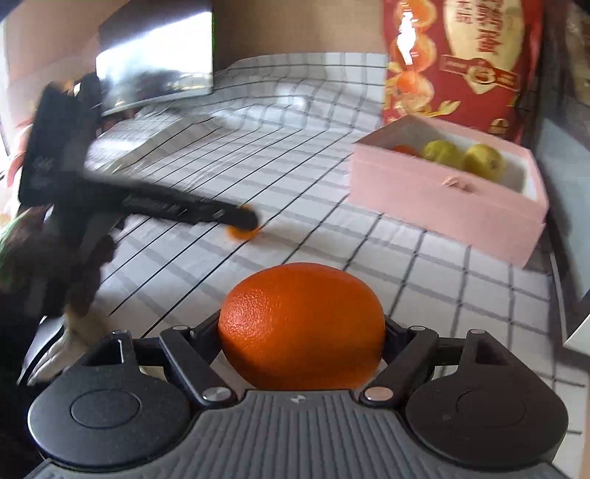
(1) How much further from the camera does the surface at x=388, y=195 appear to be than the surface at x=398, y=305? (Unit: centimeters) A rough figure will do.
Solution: 7 centimetres.
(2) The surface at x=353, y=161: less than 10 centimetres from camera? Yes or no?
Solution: No.
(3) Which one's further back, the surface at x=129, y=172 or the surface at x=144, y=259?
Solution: The surface at x=129, y=172.
